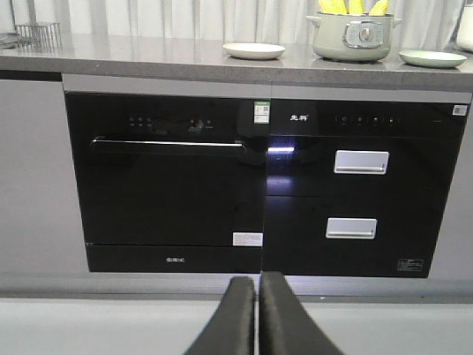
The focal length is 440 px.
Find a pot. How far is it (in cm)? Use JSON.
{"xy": [343, 37], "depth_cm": 127.2}
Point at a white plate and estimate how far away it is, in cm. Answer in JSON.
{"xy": [429, 61], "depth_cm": 126.5}
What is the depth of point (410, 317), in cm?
158.3
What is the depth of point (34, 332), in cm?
135.3
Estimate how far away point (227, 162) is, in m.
1.320
